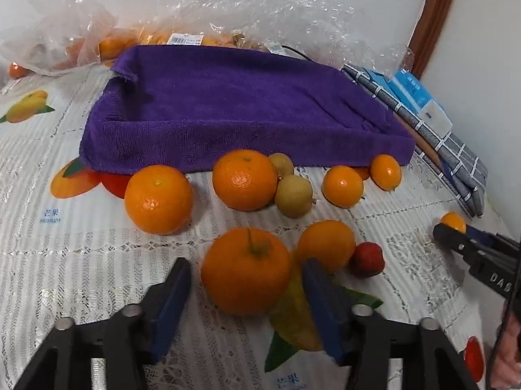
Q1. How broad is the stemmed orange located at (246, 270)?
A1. 3.8 cm

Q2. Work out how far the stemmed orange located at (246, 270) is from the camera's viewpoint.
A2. 9.7 cm

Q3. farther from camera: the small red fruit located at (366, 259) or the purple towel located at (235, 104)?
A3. the purple towel

